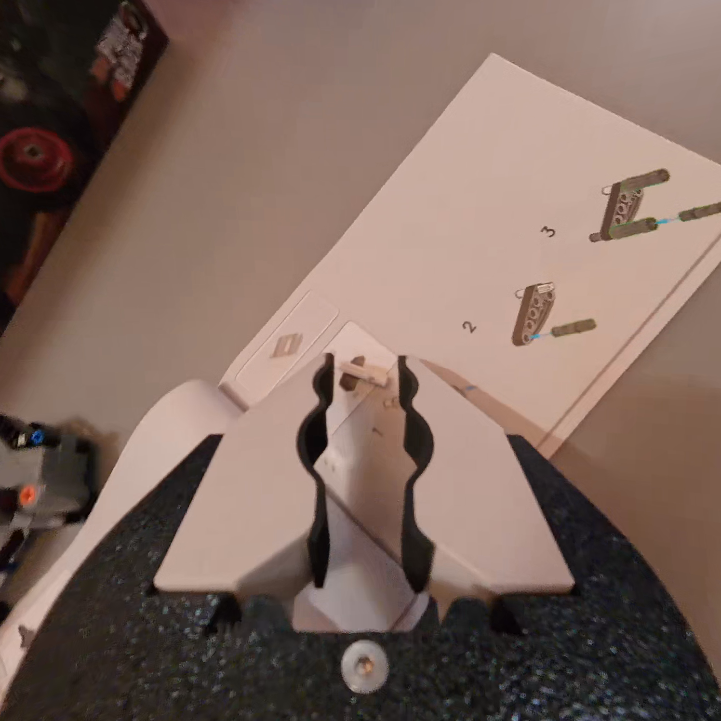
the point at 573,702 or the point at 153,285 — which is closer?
the point at 573,702

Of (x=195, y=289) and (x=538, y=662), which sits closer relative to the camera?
(x=538, y=662)

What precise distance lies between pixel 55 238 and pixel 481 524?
0.262 m

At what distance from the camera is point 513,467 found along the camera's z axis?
0.084 m

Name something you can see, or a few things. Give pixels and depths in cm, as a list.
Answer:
- open instruction booklet [506, 178]: 17.3 cm
- small white pin [364, 372]: 16.4 cm
- dark set box [6, 138]: 19.1 cm

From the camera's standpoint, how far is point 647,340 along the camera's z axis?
0.144 meters

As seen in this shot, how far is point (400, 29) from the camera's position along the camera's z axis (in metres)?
0.205

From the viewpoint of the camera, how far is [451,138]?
184 millimetres

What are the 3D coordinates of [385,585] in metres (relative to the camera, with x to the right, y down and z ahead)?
(0.009, 0.087, 0.139)

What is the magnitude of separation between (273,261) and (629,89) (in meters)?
0.166

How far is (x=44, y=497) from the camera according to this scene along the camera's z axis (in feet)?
0.507

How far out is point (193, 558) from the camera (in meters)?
0.064

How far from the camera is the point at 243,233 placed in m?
0.198

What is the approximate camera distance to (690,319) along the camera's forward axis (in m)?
0.144

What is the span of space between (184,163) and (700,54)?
235 millimetres

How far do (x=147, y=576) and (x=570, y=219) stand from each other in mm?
182

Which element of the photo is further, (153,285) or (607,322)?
(153,285)

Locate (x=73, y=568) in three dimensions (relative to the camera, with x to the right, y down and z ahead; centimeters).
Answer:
(-13.5, 9.9, 17.5)
